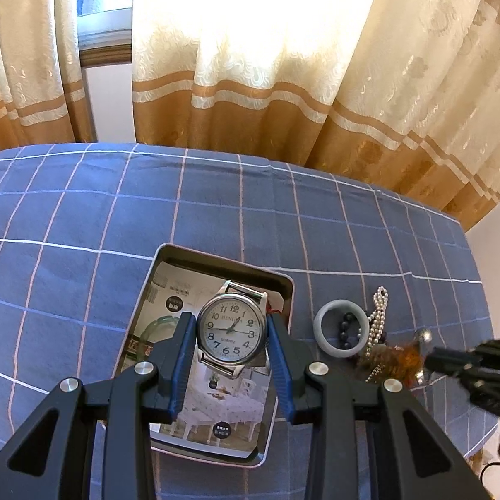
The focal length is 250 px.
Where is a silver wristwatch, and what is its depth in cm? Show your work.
Pixel: (231, 330)
Opposite edges: (217, 372), (246, 286)
Apparent size = sqrt((246 - 217)^2 + (372 - 286)^2) = 91 px
True size: about 4.4 cm
Depth = focal length * true size / apparent size = 250 * 4.4 / 91 = 12.1 cm
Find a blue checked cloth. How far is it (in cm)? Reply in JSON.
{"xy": [50, 248], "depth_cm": 27.5}
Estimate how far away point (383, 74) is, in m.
0.47
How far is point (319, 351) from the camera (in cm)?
27.2
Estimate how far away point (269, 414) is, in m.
0.23
